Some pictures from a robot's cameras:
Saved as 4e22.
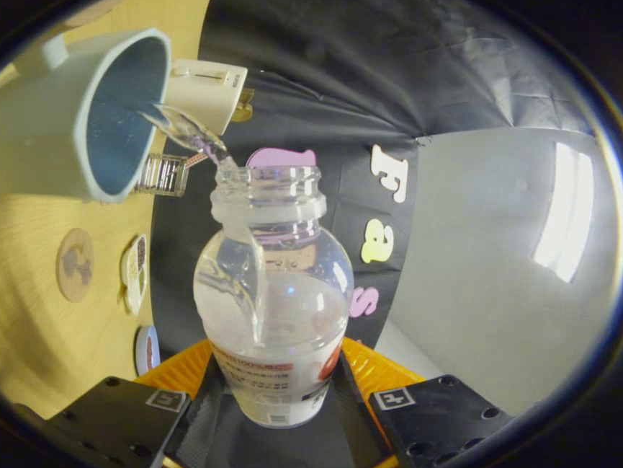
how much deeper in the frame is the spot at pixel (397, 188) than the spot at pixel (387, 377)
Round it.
127 cm
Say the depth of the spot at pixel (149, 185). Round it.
29 cm
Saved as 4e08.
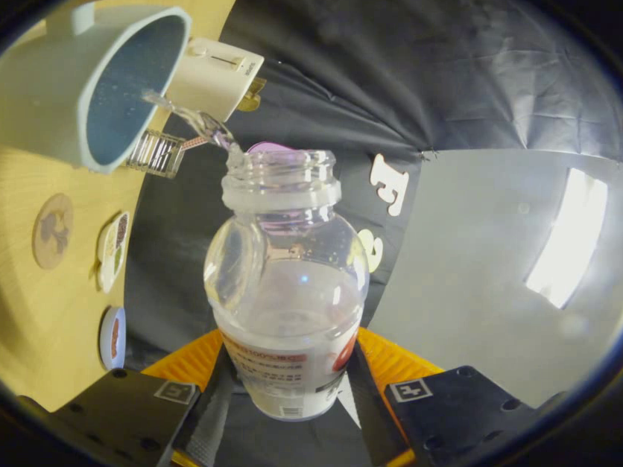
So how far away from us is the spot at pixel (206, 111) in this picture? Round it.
41 cm
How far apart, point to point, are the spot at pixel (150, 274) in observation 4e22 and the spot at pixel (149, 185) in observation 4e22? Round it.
50 cm
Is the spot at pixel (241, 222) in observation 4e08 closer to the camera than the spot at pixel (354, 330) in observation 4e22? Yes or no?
Yes
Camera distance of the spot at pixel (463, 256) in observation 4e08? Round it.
119 cm
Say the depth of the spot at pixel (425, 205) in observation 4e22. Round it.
142 cm
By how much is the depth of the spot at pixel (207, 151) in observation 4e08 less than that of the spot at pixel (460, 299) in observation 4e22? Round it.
42 cm
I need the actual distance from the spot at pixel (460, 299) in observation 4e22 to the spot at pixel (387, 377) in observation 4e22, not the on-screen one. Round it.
142 cm
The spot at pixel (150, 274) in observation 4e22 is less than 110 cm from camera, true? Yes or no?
Yes
